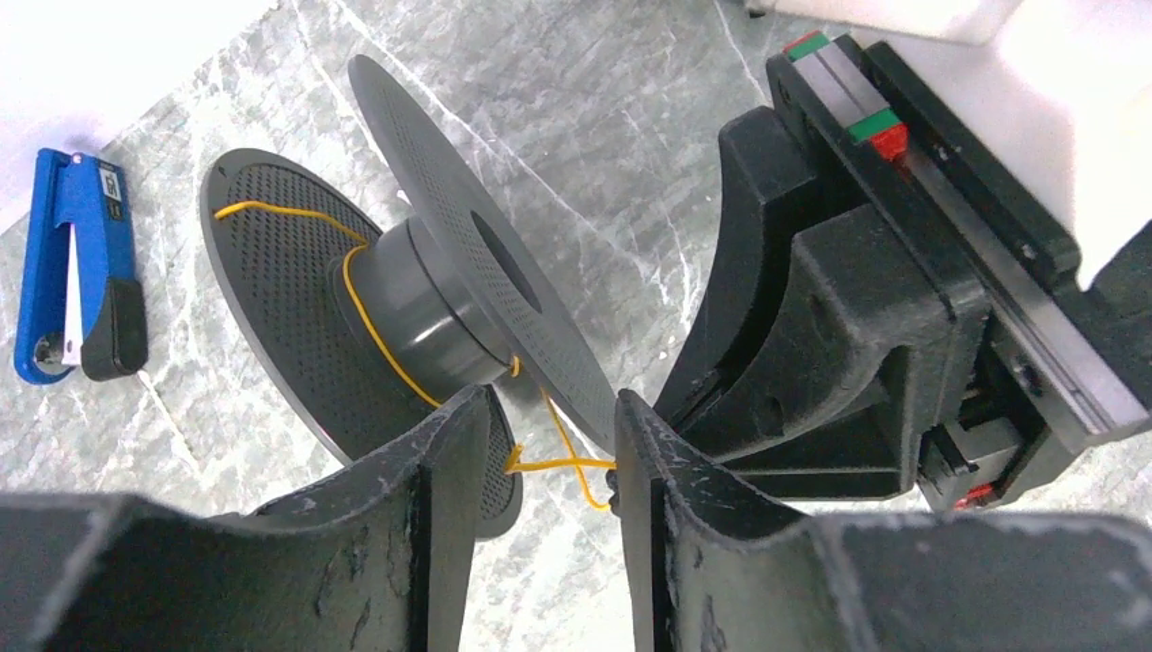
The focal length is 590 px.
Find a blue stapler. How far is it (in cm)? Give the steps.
Pixel: (82, 329)
Opposite edges: (79, 365), (102, 160)
Size in pixels = √((102 − 79)² + (365 − 160)²) = 206 px
Real size ≈ 13.6 cm
Depth = focal length × real size ÷ size in pixels = 590 × 13.6 ÷ 206 = 39.0 cm
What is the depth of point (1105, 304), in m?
0.074
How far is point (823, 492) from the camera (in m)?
0.157
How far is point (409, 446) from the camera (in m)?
0.102
